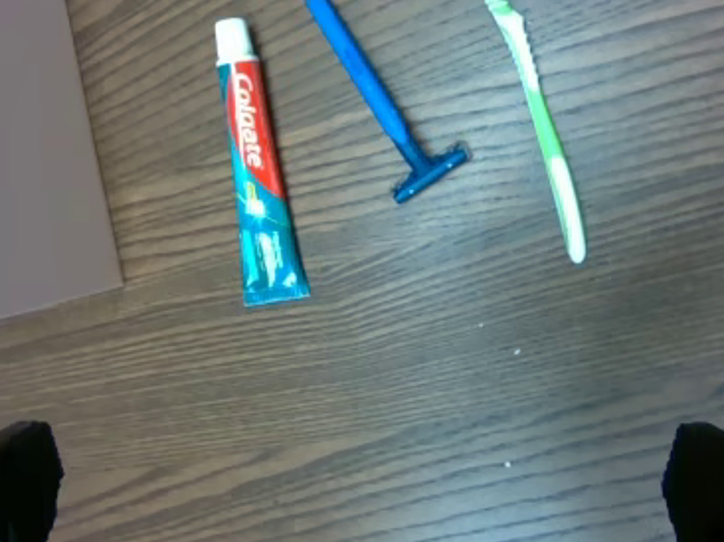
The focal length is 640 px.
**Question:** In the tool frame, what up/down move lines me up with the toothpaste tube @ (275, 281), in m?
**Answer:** Go 0.093 m down.

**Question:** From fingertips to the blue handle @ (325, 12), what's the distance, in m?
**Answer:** Around 0.261 m, I'd say.

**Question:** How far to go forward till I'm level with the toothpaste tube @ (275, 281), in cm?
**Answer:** About 21.8 cm, forward only.

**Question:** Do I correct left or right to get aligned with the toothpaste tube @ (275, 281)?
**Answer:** Left.

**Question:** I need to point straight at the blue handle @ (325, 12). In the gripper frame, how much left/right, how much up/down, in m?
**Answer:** Move the gripper 0.015 m left and 0.036 m up.

